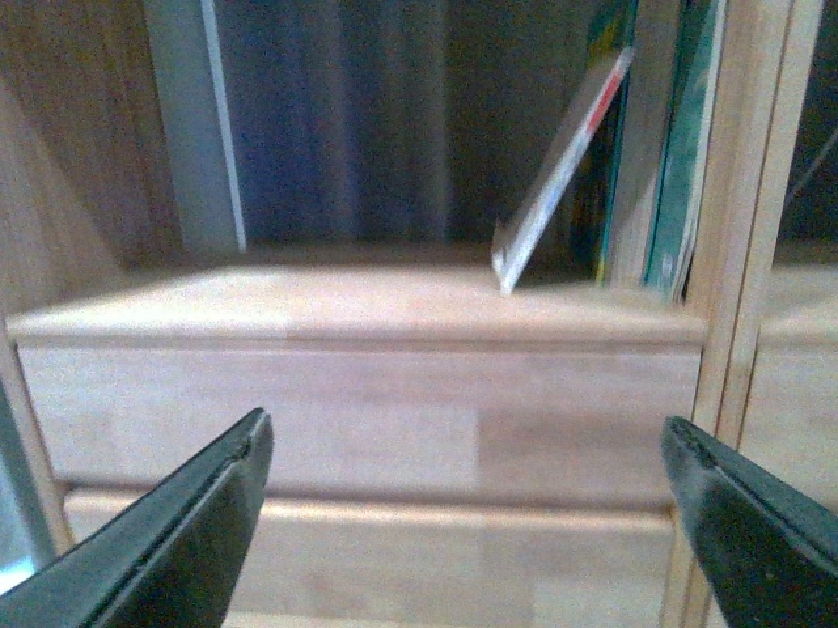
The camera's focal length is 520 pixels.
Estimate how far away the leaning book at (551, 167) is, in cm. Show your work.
True size ≈ 21.2 cm
Edge pixels: (495, 274), (614, 50)
Apparent size = sqrt((614 - 495)^2 + (274 - 50)^2) = 254 px
Depth = focal length * true size / apparent size = 520 * 21.2 / 254 = 43.4 cm
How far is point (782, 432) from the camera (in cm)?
39.4
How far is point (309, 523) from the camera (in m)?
0.458
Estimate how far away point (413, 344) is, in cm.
39.7
